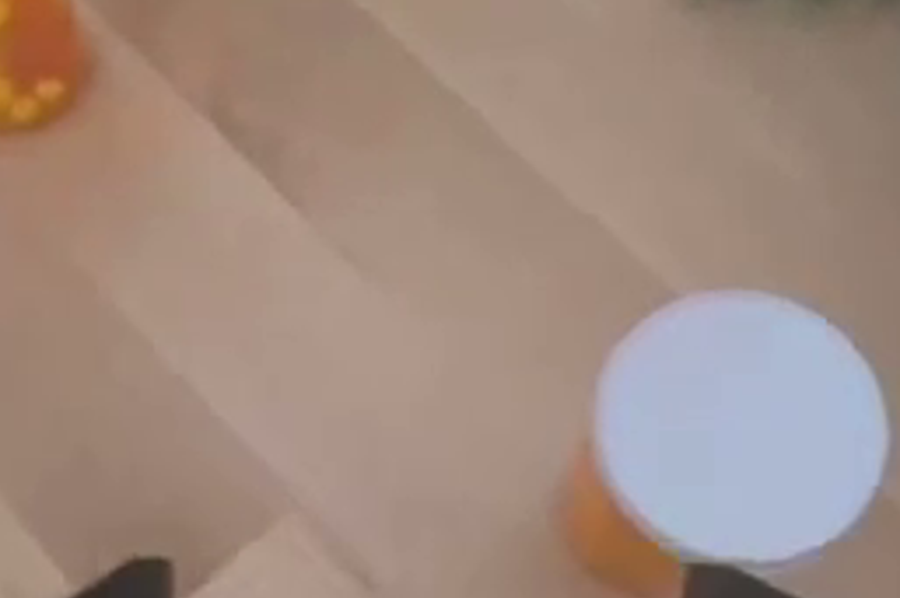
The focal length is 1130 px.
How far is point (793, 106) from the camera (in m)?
0.259
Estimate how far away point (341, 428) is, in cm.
24.4
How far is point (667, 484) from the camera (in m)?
0.172
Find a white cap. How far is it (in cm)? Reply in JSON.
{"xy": [737, 407], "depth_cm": 17.4}
